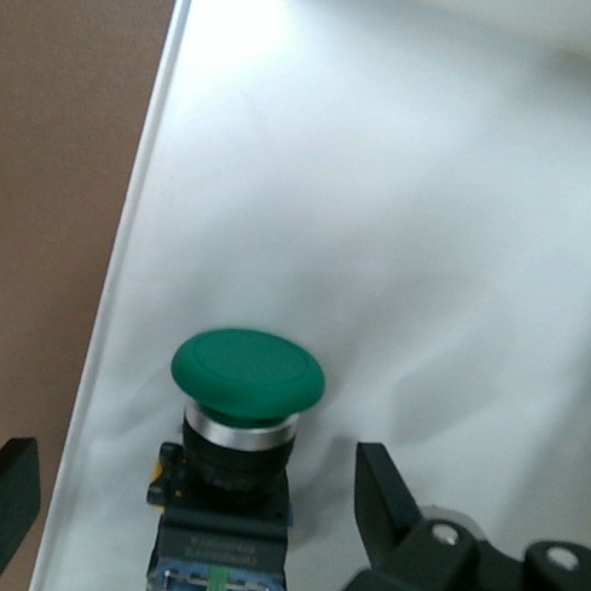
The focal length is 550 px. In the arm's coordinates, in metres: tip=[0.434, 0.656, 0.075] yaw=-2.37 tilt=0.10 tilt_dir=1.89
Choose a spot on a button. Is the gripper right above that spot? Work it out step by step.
Button: pixel (245, 403)
Where the gripper would land: (209, 411)
Offset right in the image ≈ 0.012 m
Offset up in the image ≈ 0.004 m
Image right, in the arm's axes = (cos(yaw), sin(yaw)) = (cos(-2.37), sin(-2.37)) = (-0.717, -0.697)
Image up, in the arm's axes = (-sin(yaw), cos(yaw)) = (0.697, -0.717)
Move = offset right × image right + offset up × image up = 0.012 × (-0.717, -0.697) + 0.004 × (0.697, -0.717) = (-0.006, -0.011) m
Target = tip + move = (0.434, 0.656) + (-0.006, -0.011) = (0.428, 0.645) m
Length of the move = √((-0.006)² + (-0.011)²) = 0.013 m
Lined up (within 0.02 m)? 0.013 < 0.02, so yes
